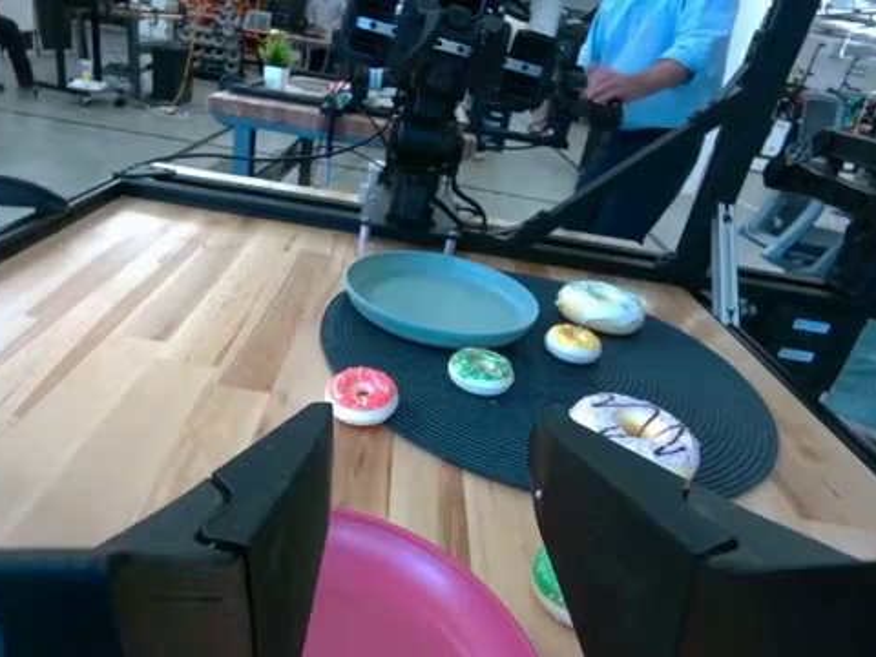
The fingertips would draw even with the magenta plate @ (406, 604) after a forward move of 11.3 centimeters.
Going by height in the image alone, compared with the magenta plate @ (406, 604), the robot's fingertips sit higher.
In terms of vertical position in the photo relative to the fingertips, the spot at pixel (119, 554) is further down.
